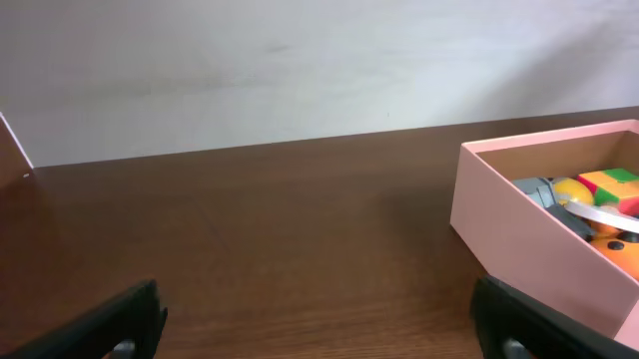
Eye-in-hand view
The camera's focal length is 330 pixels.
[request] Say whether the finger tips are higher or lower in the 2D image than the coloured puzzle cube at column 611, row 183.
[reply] lower
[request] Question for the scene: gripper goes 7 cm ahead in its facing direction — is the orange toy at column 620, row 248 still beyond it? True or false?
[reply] true
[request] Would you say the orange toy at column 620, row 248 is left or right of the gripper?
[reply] right
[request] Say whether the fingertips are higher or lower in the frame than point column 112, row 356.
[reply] higher
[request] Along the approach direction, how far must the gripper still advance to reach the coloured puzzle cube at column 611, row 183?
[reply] around 22.0 cm
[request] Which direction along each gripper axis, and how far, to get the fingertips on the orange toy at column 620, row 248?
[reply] right by 21.5 cm, down by 7.3 cm, forward by 11.5 cm
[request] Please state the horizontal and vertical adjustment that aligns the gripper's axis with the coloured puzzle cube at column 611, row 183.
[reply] right by 29.4 cm, down by 7.3 cm
